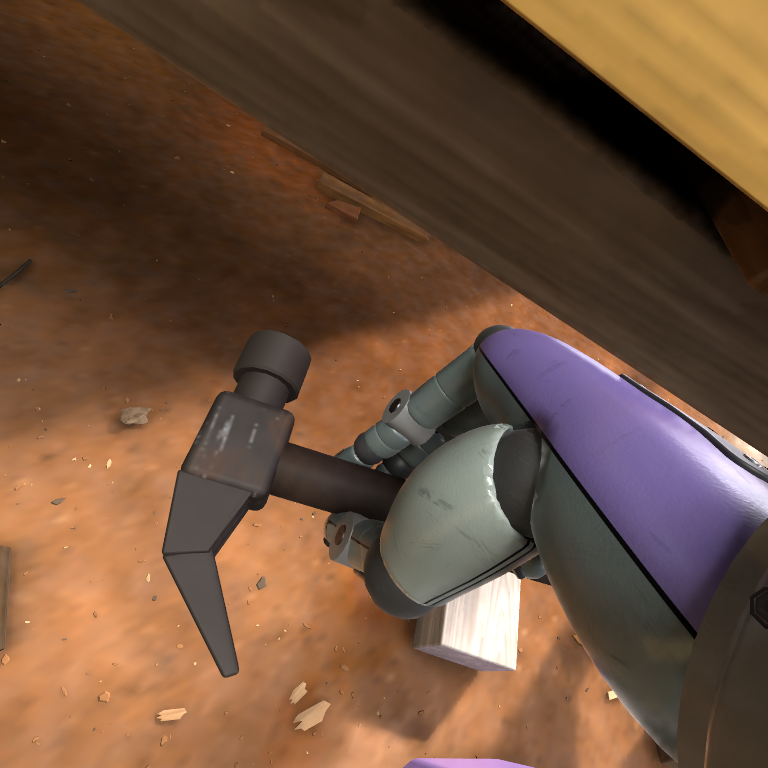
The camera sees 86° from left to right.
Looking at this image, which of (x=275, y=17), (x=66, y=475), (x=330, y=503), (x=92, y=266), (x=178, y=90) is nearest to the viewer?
(x=330, y=503)

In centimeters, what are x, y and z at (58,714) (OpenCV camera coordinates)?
(-41.4, 42.0, 52.5)

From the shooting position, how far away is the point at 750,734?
1.48 inches

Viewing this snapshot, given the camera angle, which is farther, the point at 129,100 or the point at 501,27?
the point at 129,100

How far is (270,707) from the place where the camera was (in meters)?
0.620

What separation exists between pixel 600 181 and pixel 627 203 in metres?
0.023

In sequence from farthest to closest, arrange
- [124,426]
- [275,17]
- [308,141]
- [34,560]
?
[124,426] → [34,560] → [308,141] → [275,17]

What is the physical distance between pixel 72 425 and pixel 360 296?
0.759 meters

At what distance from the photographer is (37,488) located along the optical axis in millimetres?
635

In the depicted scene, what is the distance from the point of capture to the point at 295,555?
0.750 meters

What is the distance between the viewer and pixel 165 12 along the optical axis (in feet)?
0.837

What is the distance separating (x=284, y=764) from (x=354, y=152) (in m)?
0.780

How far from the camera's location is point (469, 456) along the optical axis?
0.084m

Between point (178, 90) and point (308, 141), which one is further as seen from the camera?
point (178, 90)

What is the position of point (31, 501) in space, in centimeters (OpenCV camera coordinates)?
(-53.2, 17.7, 62.3)

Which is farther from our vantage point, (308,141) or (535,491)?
(308,141)

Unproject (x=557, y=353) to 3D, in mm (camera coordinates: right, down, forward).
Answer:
(41, -7, 98)

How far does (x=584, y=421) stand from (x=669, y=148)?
39.0 centimetres

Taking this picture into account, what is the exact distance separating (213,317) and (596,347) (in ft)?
4.788

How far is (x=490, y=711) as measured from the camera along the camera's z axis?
0.759 meters

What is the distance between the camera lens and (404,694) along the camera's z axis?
70.9 cm

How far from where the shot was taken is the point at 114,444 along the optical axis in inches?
28.14

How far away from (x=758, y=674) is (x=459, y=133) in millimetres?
284
